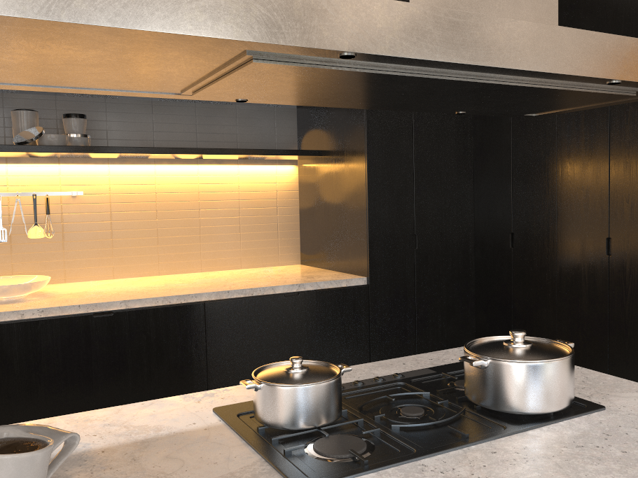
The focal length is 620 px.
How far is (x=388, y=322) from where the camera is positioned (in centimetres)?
409

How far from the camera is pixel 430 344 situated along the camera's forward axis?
427cm

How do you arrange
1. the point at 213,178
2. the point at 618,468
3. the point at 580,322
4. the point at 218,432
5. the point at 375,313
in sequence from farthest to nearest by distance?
the point at 213,178
the point at 375,313
the point at 580,322
the point at 218,432
the point at 618,468

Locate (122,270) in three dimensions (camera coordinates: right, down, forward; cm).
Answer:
(-135, 22, 428)

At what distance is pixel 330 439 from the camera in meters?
1.32

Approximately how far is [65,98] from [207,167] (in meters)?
1.04

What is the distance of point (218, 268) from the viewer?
15.1 feet

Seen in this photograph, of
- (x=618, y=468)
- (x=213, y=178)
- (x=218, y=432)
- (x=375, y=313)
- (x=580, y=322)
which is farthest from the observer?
(x=213, y=178)

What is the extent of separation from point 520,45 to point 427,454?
2.65 feet

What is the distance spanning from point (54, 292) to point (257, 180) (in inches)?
65.5

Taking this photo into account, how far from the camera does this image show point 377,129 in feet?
13.1

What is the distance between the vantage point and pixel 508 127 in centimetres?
405

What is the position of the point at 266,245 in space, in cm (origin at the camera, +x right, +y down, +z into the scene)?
(-40, 5, 476)

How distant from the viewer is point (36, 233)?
158 inches

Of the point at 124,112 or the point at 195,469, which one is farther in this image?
the point at 124,112

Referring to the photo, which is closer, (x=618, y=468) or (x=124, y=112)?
(x=618, y=468)

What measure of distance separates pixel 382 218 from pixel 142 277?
171cm

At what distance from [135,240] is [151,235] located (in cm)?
12

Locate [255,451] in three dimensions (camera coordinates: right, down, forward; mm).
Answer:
(-130, 438, 1286)

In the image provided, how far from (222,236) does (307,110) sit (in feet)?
3.73

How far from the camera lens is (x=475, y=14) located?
1.09 meters

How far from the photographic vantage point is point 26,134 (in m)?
3.70
